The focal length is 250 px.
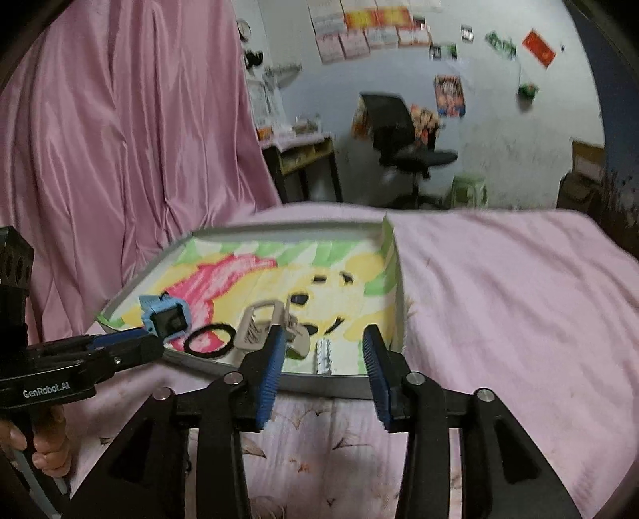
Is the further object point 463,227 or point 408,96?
point 408,96

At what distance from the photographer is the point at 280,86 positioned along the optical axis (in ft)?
5.525

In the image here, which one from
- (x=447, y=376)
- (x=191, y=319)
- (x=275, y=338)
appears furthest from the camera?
(x=191, y=319)

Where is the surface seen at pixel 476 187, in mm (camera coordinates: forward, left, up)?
(1486, -1155, 607)

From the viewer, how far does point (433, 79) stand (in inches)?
53.00

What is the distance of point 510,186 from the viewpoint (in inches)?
62.09

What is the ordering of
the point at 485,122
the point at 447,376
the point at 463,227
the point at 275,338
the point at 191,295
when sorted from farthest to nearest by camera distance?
the point at 485,122, the point at 463,227, the point at 191,295, the point at 447,376, the point at 275,338

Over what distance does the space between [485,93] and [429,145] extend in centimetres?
74.8

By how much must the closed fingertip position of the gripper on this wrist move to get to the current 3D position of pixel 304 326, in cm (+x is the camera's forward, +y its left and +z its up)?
(9.4, 1.7, -1.6)

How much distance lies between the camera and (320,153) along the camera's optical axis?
5.128 feet

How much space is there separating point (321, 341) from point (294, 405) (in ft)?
0.209

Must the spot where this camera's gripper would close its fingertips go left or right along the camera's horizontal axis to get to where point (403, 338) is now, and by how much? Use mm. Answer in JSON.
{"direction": "right", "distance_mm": 57}

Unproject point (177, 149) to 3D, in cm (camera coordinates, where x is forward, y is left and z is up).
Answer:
(76.2, 56.7, 47.2)

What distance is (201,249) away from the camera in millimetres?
388

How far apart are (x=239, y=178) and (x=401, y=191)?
1469mm

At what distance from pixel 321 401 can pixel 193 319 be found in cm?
17.5

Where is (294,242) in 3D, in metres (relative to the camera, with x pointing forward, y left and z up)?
(0.373, 0.041, 0.041)

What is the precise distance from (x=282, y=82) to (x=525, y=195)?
7.820ft

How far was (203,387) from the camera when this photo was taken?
0.171 m

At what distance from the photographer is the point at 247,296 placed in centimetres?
27.3

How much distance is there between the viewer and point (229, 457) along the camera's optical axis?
0.044 metres

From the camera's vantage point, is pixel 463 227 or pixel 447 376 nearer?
pixel 447 376

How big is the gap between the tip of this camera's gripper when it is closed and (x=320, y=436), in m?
0.072

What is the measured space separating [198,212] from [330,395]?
830 mm

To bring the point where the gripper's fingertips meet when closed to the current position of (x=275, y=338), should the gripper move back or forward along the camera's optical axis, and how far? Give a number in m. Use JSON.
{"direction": "back", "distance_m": 0.024}

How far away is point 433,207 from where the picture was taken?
5.535 ft

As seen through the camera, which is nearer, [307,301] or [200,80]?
[307,301]
